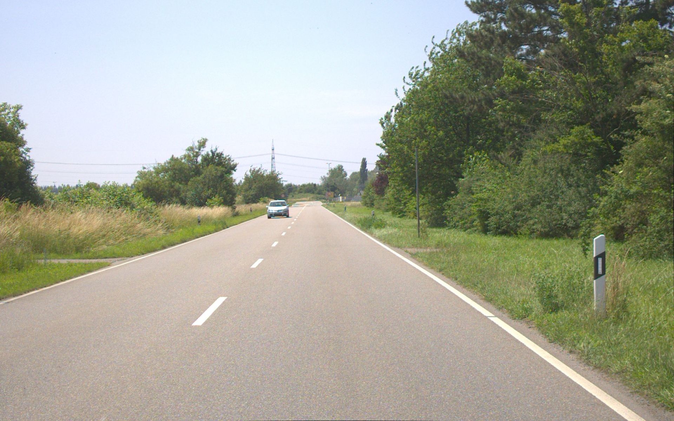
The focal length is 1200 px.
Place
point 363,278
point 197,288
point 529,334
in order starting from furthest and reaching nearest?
point 363,278
point 197,288
point 529,334

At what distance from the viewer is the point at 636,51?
36.5m

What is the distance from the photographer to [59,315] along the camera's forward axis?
16.2 meters

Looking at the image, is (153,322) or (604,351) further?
(153,322)

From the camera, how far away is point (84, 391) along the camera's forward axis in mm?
9385

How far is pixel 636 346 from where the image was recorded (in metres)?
11.0

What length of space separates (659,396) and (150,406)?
3.75 metres

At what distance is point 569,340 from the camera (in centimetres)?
1211

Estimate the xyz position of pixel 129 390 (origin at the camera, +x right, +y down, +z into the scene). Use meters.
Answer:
(-1.60, 1.43, 9.40)

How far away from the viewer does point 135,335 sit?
521 inches

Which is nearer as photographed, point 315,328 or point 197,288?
point 315,328

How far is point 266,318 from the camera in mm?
15092

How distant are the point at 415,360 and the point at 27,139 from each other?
40835 millimetres

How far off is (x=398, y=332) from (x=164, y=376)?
3.99 meters

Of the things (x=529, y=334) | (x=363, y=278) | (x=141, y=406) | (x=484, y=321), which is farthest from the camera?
(x=363, y=278)

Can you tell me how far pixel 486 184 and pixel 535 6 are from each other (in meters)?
9.52

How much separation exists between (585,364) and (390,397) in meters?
2.42

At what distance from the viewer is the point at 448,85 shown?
61.9 metres

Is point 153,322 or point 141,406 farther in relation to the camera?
point 153,322

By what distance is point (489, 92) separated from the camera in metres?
53.3

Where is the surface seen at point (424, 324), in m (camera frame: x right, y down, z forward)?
(1.05, 1.37, 14.07)

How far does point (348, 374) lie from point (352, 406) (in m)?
1.53

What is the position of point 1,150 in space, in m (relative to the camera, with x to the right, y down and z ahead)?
(-13.15, -2.18, 47.44)
